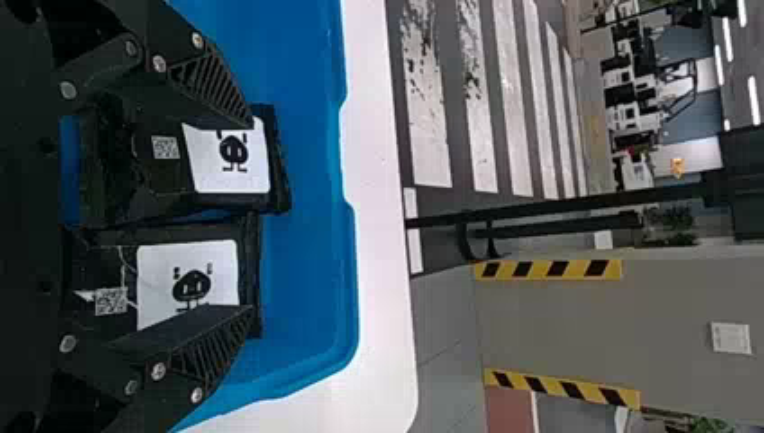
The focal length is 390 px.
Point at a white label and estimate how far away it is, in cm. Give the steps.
Pixel: (186, 271)
Edge pixels: (137, 288), (237, 281)
Size in pixels = √((237 - 137)² + (288 - 281)²) = 100 px
Actual size ≈ 6.0 cm
Depth = focal length × actual size / size in pixels = 390 × 6.0 / 100 = 23.4 cm
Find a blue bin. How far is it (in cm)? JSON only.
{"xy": [276, 38], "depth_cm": 32.3}
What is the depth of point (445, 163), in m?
2.27
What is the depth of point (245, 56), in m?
0.32
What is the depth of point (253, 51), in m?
0.33
